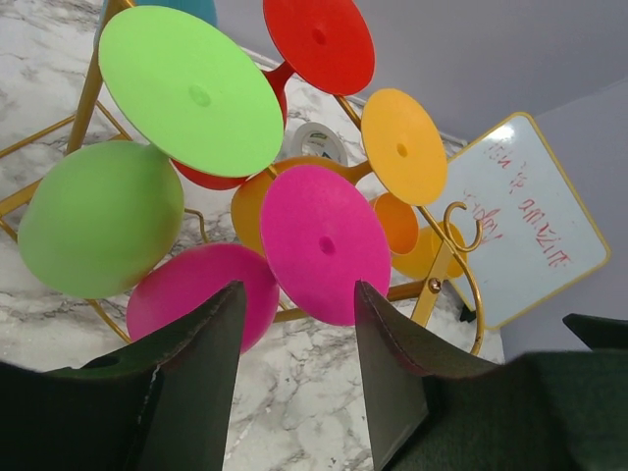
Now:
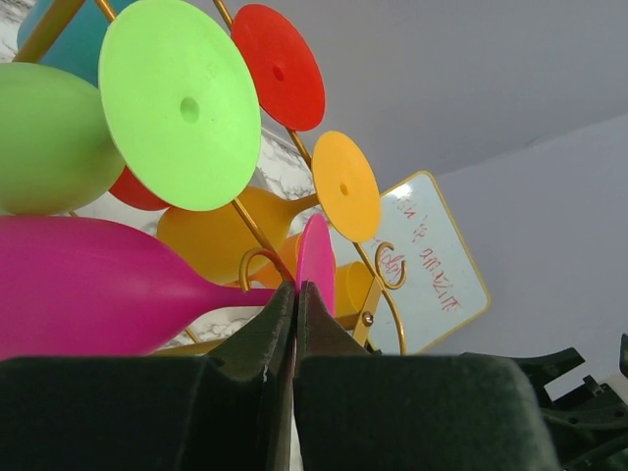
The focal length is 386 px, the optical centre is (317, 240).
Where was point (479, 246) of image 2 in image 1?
[595, 192]
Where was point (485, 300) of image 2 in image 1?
[603, 252]
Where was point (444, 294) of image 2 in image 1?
[551, 249]
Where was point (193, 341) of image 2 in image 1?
[282, 309]
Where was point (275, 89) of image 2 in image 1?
[316, 55]
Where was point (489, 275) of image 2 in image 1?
[608, 224]
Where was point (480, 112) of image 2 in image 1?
[592, 29]
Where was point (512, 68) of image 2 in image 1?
out of view
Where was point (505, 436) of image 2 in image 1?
on the gripper
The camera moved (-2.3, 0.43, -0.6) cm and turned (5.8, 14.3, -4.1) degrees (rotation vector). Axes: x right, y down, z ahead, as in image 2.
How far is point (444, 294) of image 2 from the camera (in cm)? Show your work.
Same point in image 1: (551, 249)
Lens distortion: small
With the camera's turn undone = (551, 249) rotated by (-5.8, -14.3, 4.1) degrees = (434, 297)
Parallax in x = 434 − 444 = -10 px
Pixels from centre = 434 − 317 = 117 px
Depth = (focal length × move right − pixels from centre × move ahead) / parallax = (386 × (-2.3) − 117 × (-0.6)) / (-10) = (-887.8 − (-70.2)) / (-10) = -817.6 / (-10) = 81.8 cm
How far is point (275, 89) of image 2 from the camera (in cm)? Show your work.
Same point in image 1: (316, 55)
Lens distortion: small
With the camera's turn undone = (316, 55) rotated by (-5.8, -14.3, 4.1) degrees = (232, 94)
Parallax in x = 232 − 275 = -43 px
Pixels from centre = 232 − 317 = -85 px
Depth = (focal length × move right − pixels from centre × move ahead) / parallax = (386 × (-2.3) − (-85) × (-0.6)) / (-43) = (-887.8 − 51) / (-43) = -938.8 / (-43) = 21.8 cm
